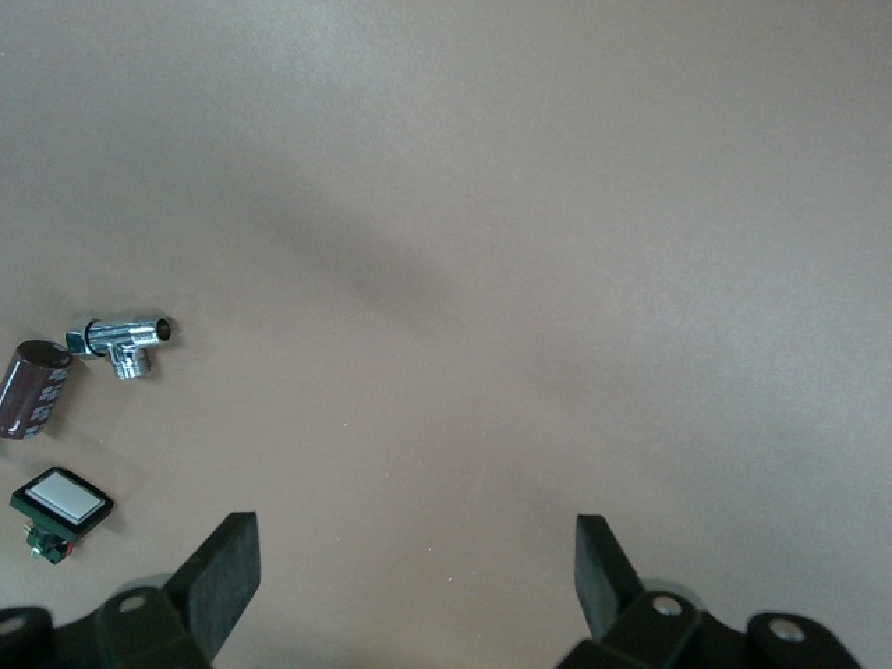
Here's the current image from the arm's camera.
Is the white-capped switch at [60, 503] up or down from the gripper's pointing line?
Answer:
Down
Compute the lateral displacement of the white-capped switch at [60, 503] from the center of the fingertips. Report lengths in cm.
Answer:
Left by 24.8 cm
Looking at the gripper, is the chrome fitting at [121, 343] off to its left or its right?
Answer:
Left
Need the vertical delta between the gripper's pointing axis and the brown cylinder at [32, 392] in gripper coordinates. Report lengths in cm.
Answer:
Up by 1.4 cm
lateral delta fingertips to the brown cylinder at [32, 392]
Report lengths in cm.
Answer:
Left by 25.3 cm
